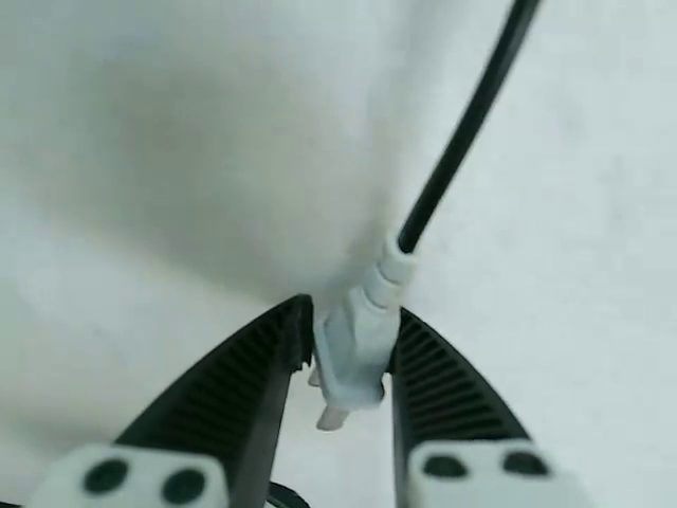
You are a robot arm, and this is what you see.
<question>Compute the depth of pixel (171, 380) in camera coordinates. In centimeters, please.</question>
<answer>15.6 centimeters</answer>
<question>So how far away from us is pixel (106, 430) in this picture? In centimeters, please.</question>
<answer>18.0 centimeters</answer>
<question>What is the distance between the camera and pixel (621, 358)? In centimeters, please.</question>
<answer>13.0 centimeters</answer>
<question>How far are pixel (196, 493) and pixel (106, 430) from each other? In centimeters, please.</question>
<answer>13.2 centimeters</answer>
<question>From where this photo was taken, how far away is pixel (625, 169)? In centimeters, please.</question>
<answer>9.7 centimeters</answer>
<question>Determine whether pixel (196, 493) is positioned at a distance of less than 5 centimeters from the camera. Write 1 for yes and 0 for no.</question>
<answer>0</answer>
